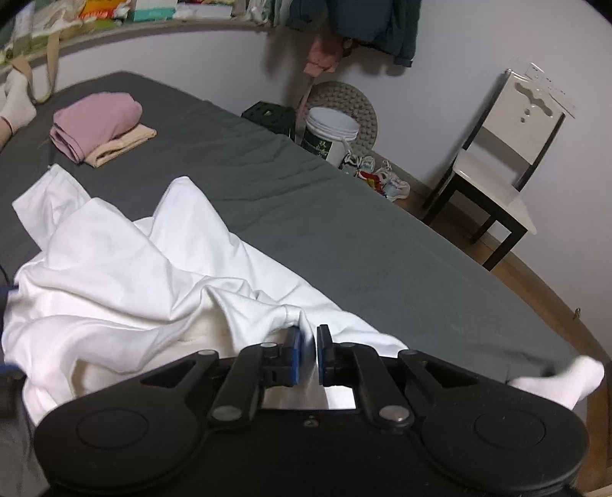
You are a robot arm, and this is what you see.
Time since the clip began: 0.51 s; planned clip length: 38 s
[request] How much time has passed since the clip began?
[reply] 0.51 s have passed since the clip began.
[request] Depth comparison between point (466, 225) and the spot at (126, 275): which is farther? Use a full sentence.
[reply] When point (466, 225) and the spot at (126, 275) are compared by camera distance, the farther is point (466, 225).
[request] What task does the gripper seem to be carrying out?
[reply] It seems to be handling a white garment or cloth, perhaps to fold it.
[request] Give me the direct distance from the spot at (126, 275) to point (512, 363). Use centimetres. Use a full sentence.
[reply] The spot at (126, 275) and point (512, 363) are 45.0 centimetres apart.
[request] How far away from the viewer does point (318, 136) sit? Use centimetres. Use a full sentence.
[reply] In this image, the depth of point (318, 136) is roughly 115.4 centimetres.
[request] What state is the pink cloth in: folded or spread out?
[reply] Folded up
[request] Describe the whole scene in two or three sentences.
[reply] A black gripper reaches over a dark grey covered surface where a crumpled white cloth lies, with a pink cloth and a beige cloth further back. Beyond the surface are a white bucket, some shoes and a pale chair with dark legs against a light wall. Clothes hang near the top of the view, and a shelf or ledge with assorted items is at the upper left.
